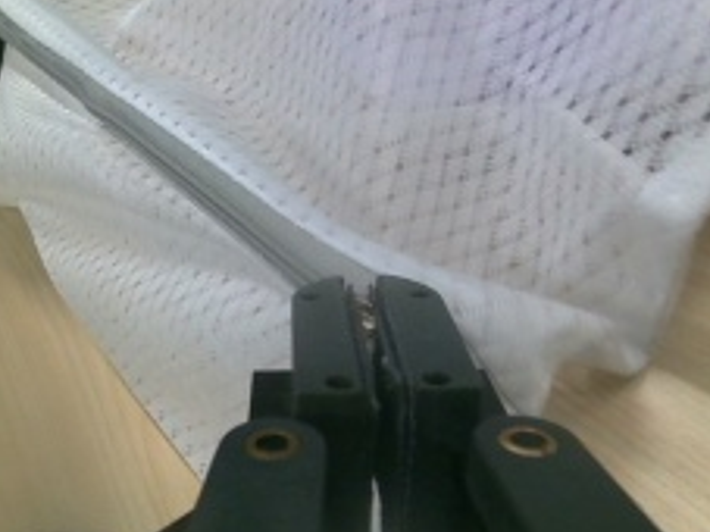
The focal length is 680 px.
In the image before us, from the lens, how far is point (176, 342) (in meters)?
0.191

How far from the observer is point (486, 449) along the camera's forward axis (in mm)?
68

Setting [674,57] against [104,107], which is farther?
[104,107]

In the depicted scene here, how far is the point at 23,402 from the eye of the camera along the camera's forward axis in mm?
260

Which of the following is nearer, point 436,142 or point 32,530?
point 436,142

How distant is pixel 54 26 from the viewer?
200mm

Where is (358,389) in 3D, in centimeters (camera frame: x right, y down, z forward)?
(0.0, 1.4, 7.6)

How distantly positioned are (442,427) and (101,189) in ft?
0.505

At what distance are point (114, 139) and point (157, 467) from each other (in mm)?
102

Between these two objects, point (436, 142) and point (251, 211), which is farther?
point (436, 142)

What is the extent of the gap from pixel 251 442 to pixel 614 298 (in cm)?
10.7

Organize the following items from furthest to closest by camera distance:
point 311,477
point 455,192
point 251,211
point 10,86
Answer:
point 10,86
point 455,192
point 251,211
point 311,477

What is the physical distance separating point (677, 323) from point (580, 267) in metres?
0.031

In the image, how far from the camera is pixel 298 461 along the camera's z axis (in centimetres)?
6.5

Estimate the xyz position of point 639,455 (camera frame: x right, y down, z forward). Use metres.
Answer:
(0.061, 0.041, 0.151)

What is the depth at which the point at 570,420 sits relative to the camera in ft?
0.527

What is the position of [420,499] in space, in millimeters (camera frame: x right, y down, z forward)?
(7, 27, 77)

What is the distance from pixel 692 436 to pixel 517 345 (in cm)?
4.6

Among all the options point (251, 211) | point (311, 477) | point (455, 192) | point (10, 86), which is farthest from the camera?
point (10, 86)

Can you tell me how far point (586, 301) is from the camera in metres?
0.154

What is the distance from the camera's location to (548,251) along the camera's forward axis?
0.529 ft

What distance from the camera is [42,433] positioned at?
24.3cm

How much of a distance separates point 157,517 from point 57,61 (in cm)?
14.1
